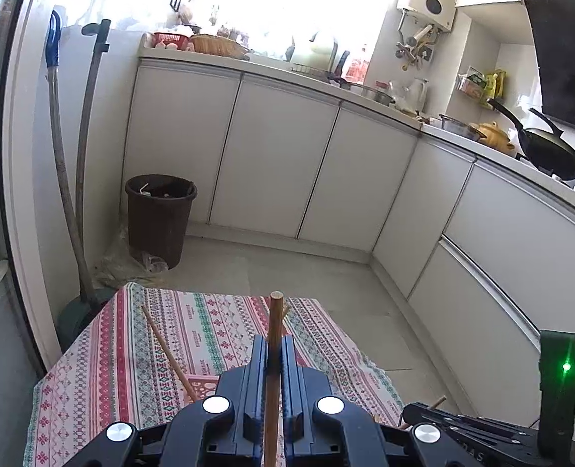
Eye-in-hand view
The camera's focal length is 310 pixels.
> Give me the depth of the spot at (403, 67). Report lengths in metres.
Roughly 1.628 metres.
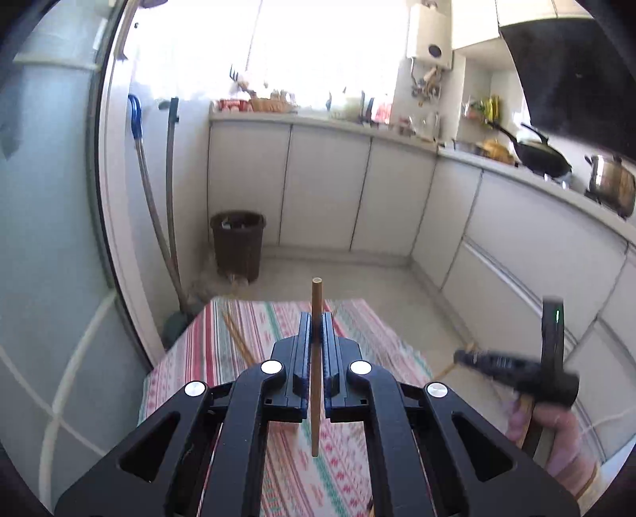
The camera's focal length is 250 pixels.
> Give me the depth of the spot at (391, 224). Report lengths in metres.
Roughly 1.358 metres.
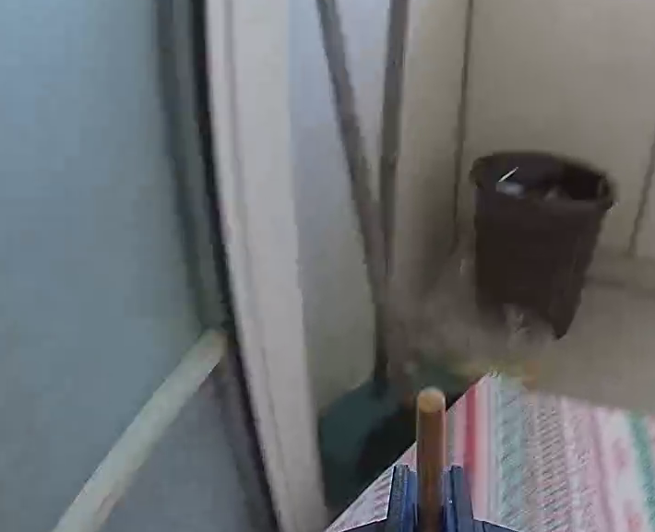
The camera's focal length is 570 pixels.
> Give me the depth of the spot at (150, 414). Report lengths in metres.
Roughly 0.270 metres.
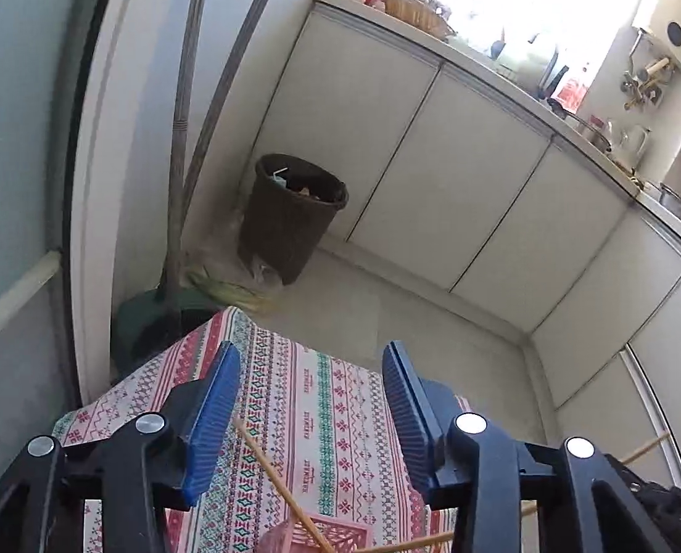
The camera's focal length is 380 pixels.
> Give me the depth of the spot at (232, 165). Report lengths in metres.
Roughly 0.997 metres.
